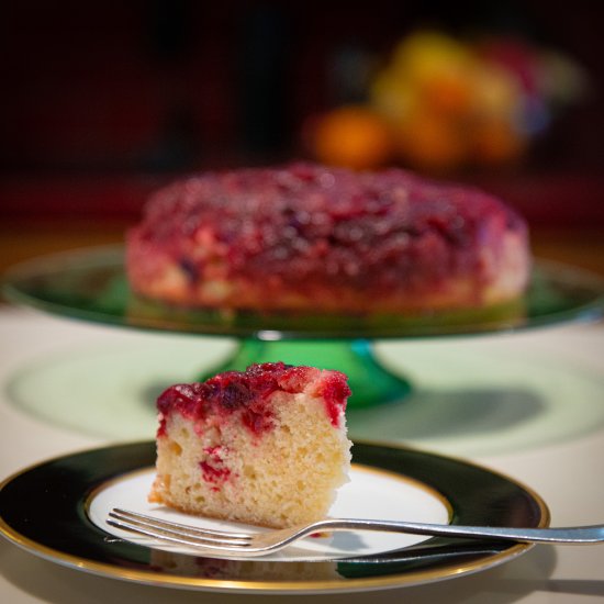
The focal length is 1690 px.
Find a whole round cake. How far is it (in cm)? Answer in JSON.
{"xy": [327, 243], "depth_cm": 85.6}
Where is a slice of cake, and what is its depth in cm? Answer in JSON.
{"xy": [255, 444], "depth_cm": 63.9}
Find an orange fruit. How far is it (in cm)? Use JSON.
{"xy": [353, 138], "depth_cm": 162.5}
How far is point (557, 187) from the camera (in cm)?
163.0
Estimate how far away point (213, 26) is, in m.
1.92
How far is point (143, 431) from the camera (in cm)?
81.7
